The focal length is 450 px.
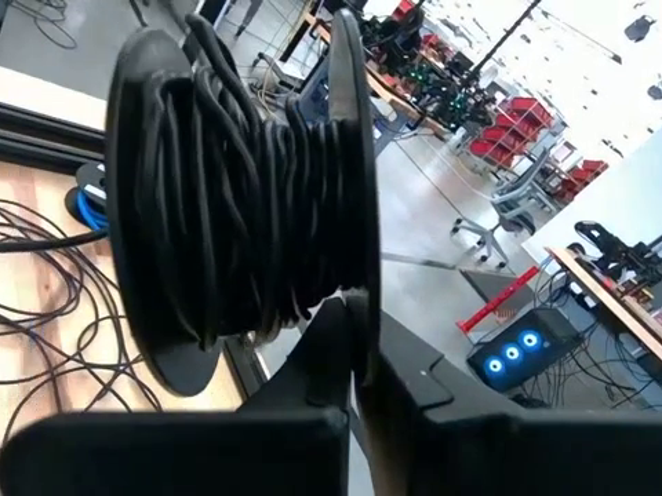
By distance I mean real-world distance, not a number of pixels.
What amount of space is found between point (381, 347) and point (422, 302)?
9.010 feet

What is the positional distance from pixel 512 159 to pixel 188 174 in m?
5.42

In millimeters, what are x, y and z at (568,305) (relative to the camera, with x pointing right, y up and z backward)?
(1436, -346, -2763)

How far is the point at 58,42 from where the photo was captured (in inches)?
89.64

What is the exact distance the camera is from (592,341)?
277.4 centimetres

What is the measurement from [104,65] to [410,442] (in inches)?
112.87

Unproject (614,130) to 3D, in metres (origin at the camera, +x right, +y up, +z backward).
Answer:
(2.890, 1.207, -4.663)

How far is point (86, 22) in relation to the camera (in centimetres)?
266.1

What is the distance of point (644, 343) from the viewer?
2.28 meters

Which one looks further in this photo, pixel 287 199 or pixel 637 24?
pixel 637 24

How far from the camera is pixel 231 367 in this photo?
40.8 centimetres

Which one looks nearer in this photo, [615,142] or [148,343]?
[148,343]

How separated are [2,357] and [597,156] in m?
5.48

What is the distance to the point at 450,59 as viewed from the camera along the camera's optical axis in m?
3.57

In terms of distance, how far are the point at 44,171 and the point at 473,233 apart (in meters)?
4.36

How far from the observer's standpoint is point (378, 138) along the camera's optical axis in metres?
3.23

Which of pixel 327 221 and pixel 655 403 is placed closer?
pixel 327 221

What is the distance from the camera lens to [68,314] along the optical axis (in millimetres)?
340

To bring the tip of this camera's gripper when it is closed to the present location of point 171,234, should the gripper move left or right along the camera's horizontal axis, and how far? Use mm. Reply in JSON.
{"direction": "left", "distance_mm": 35}

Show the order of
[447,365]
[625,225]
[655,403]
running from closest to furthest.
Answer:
[447,365] < [655,403] < [625,225]

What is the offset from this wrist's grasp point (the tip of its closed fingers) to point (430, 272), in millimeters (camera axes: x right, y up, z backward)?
(695, -151, -3070)

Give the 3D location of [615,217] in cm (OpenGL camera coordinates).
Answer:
(259.0, 28.4, -417.1)

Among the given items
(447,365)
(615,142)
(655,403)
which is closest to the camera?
(447,365)

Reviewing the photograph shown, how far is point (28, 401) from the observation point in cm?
27.9

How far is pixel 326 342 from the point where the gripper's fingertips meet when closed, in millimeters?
32

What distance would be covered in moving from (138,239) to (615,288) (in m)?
2.98

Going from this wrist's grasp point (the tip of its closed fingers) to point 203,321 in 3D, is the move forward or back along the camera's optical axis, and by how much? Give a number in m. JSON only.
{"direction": "back", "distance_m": 0.019}
